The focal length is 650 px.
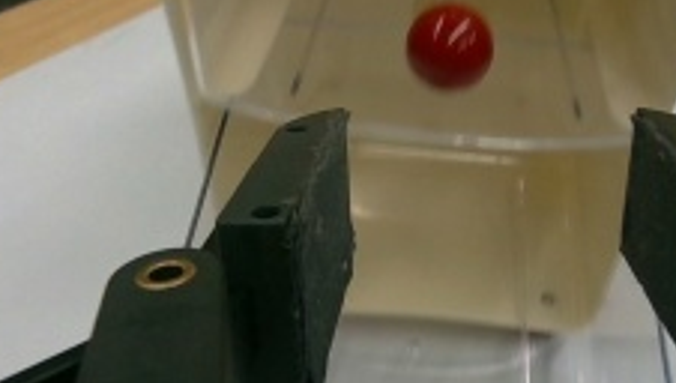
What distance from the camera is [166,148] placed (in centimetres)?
31.7

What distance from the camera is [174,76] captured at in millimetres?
359

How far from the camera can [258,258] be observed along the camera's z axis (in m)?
0.081

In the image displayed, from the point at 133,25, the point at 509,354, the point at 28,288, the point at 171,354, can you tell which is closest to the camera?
the point at 171,354

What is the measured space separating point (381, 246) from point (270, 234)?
0.570 feet

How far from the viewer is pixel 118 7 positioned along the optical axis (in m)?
0.442

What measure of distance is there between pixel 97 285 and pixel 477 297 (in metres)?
0.142

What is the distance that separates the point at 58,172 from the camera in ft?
1.003

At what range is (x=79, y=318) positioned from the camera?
9.81 inches

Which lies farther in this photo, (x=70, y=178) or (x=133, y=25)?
(x=133, y=25)

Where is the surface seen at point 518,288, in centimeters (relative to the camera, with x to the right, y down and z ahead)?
(6.8, 3.6, 23.6)

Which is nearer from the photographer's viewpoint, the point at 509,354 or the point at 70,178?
the point at 509,354

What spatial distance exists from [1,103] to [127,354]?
0.317 metres

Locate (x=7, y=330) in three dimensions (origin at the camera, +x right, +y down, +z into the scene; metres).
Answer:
(-0.113, 0.048, 0.247)

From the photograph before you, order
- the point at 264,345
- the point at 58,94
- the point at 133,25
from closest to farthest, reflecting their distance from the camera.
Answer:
the point at 264,345
the point at 58,94
the point at 133,25

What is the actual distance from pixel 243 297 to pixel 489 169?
21.0 centimetres

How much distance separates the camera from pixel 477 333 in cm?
23.6

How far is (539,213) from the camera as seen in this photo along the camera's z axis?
0.846 feet

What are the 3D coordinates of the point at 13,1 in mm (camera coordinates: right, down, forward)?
(-797, -475, 1758)

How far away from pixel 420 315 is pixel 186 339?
173 mm

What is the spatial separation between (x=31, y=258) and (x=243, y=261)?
0.217 metres

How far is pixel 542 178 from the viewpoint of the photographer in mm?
267

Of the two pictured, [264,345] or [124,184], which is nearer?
[264,345]
